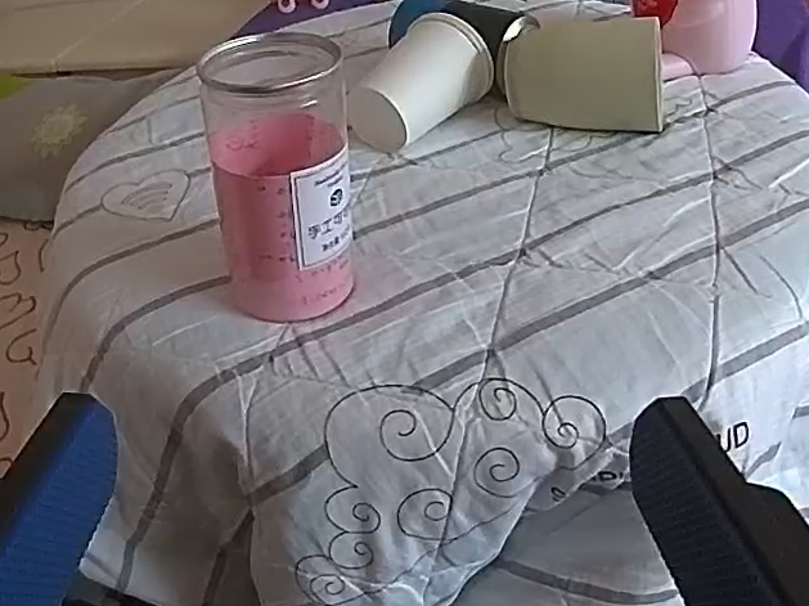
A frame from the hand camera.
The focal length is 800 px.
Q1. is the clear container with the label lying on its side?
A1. no, it's standing upright

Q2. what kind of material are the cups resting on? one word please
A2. cloth

Q3. How wide is the pale green cup at <587, 77>, for grasping purposes (m)? Number only.
A3. 0.076

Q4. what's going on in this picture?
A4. a clear container with something pink in it stands on a white patterned cloth, with a few cups lying on their sides behind it and gripper jaws at the edges.

